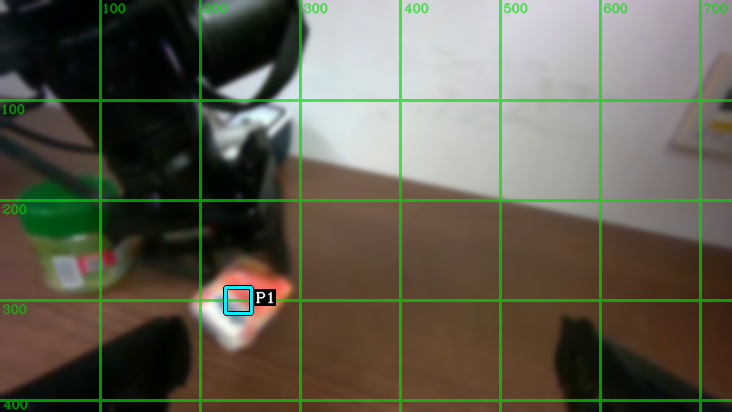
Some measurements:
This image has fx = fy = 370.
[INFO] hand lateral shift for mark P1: Left by 10.3 centimeters
